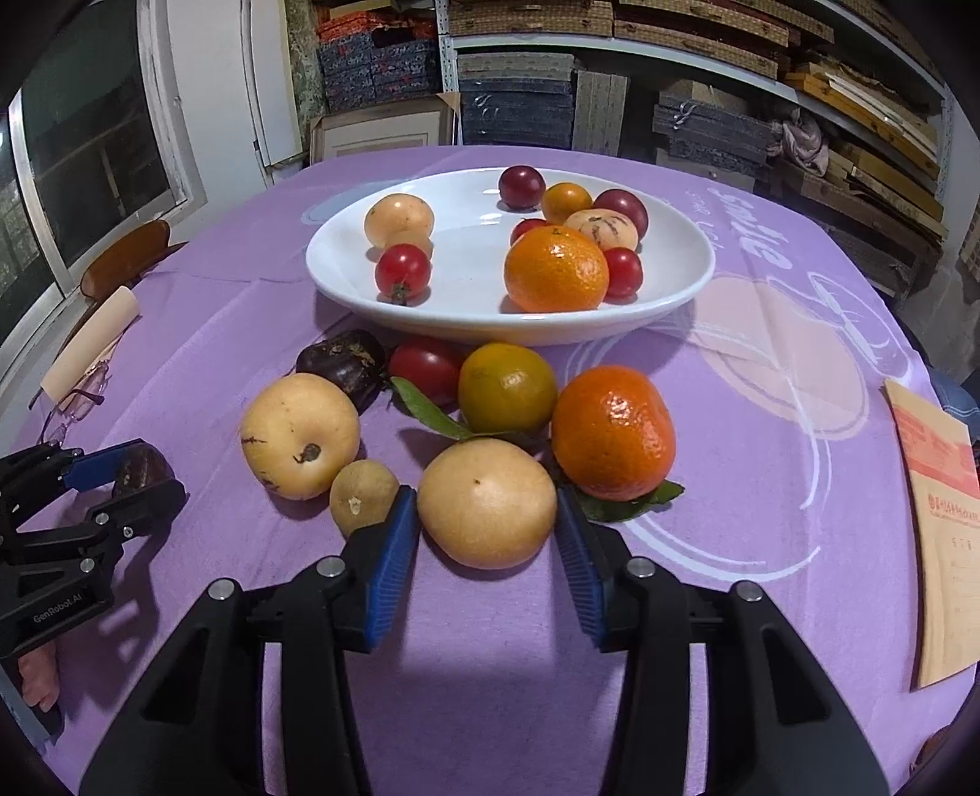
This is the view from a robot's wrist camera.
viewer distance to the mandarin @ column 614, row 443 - 10.9 centimetres.
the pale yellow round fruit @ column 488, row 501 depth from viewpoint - 10.2 centimetres.
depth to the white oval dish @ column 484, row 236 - 26.2 centimetres.
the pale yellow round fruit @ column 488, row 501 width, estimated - 4.2 centimetres.
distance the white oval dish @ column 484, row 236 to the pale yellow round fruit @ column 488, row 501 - 22.0 centimetres.
